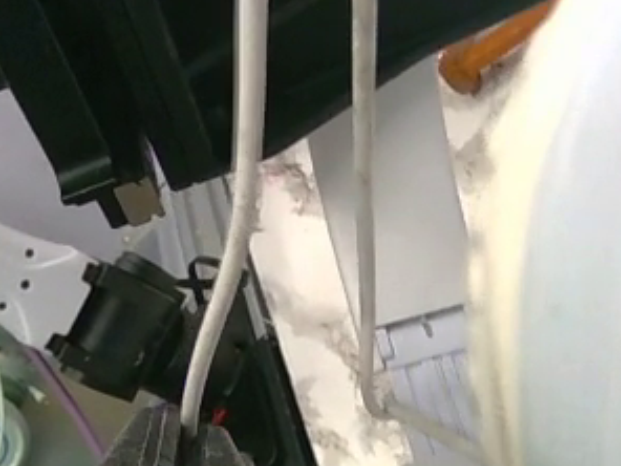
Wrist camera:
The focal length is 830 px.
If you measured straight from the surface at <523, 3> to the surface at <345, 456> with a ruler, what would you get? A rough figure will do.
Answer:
0.35 m
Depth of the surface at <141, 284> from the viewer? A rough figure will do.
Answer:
0.51 m
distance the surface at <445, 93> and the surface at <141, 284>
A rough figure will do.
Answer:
0.24 m
